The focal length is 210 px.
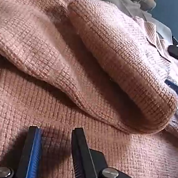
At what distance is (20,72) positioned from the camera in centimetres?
13.4

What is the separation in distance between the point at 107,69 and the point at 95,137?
0.056 m

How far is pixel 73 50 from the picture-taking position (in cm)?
17.4

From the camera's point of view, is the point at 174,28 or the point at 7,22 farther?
the point at 174,28

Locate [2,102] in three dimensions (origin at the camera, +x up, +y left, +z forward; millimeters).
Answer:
(-9, 52, 116)

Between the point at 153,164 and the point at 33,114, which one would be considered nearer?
the point at 33,114

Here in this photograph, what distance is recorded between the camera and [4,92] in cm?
12.0

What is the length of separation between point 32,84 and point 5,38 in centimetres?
3.7

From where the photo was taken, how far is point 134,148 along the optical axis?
0.176 meters

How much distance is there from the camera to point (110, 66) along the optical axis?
0.545ft

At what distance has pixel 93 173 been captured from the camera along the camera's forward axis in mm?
85

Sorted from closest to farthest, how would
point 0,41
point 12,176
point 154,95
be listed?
1. point 12,176
2. point 0,41
3. point 154,95

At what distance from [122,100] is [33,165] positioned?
0.354 ft

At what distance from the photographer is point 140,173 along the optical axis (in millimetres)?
164

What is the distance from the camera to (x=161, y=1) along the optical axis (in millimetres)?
913

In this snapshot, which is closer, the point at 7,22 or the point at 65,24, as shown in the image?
the point at 7,22

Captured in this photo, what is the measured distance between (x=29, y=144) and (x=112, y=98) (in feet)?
0.301

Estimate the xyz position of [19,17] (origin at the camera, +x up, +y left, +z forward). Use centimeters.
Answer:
(5.6, 5.3, 14.5)

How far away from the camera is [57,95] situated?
5.86 inches

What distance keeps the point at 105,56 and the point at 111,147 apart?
0.074 m

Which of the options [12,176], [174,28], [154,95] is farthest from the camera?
[174,28]

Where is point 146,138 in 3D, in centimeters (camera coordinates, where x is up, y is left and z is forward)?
(-4.9, -5.9, 19.6)

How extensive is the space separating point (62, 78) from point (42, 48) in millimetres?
26
